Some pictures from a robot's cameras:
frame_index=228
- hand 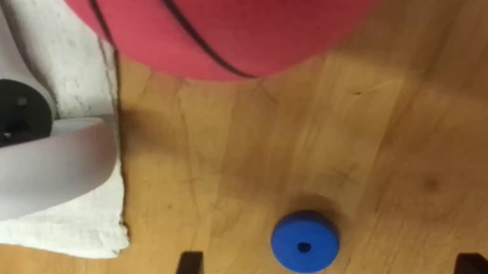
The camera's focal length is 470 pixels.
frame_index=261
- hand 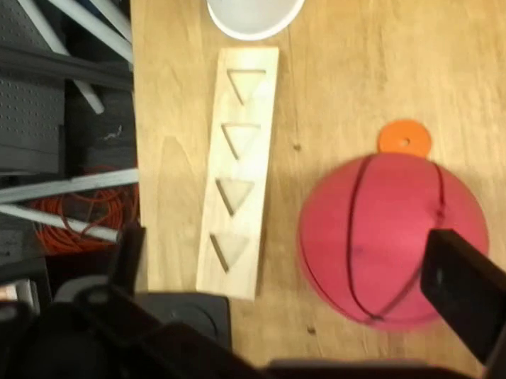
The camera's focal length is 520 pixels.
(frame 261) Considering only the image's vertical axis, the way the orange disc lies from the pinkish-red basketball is up.
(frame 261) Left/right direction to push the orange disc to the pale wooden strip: left.
